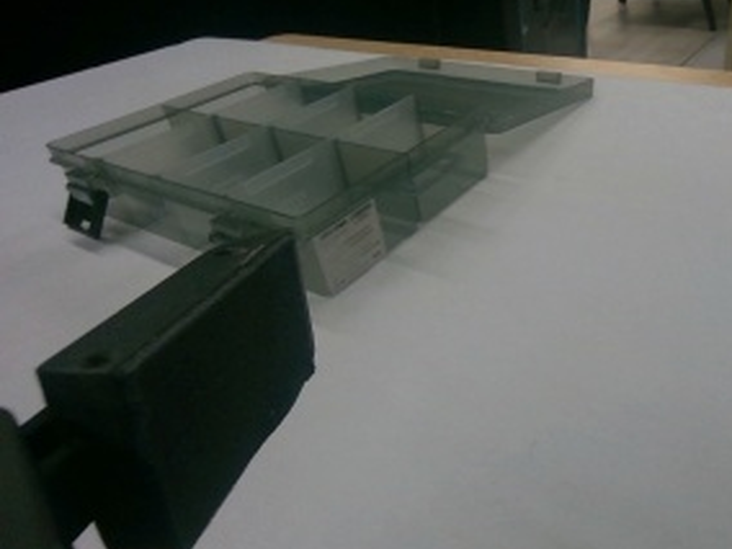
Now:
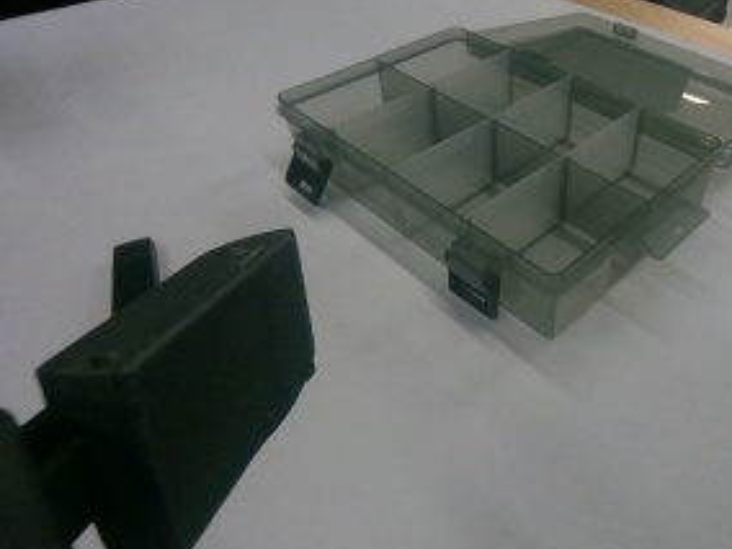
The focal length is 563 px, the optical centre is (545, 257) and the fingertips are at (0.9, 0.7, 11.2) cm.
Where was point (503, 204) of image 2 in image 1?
[268, 181]
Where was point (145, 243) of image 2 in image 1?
out of view
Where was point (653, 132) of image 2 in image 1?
[436, 120]
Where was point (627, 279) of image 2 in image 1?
[413, 239]
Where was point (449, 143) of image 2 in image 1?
[222, 149]
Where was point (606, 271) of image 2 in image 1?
[378, 225]
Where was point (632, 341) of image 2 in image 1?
[414, 284]
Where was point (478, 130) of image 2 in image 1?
[253, 136]
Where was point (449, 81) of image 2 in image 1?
[234, 108]
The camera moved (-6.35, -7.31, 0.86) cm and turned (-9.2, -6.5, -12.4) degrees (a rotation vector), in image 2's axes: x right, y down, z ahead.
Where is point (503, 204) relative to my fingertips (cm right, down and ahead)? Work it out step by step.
In image 1: (268, 181)
Lens distortion: small
Without the rotation = (268, 181) rotated by (9.2, 6.5, 12.4) degrees = (365, 41)
Parallax in y = 41 - 204 = -163 px
Pixels from centre = 41 - 257 = -216 px
Depth = (focal length * move down - pixels from centre * move ahead) / parallax = (563 * (-7.31) - (-216) * 0.86) / (-163) = (-4115.53 - (-185.76)) / (-163) = -3929.77 / (-163) = 24.1 cm
Right of the camera = (x - centre x) * depth / focal length = (503 - 545) * 24.1 / 563 = -1.8 cm
Down from the camera = (y - centre y) * depth / focal length = (204 - 257) * 24.1 / 563 = -2.3 cm
From the fingertips = (right, down, depth) - fingertips = (-1.8, -2.3, 24.1) - (0.9, 0.7, 11.2) = (-2.7, -3.0, 12.9) cm
Would closing now pinch that exact spot? no
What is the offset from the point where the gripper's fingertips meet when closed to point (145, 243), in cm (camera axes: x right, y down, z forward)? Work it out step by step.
In image 1: out of view, so can't triangulate
Estimated depth ≈ 25.8 cm
Right of the camera ≈ -18.5 cm
Down from the camera ≈ -0.6 cm
From the fingertips = (right, down, depth) - fingertips = (-18.5, -0.6, 25.8) - (0.9, 0.7, 11.2) = (-19.4, -1.3, 14.6) cm
Would closing now pinch that exact spot? no
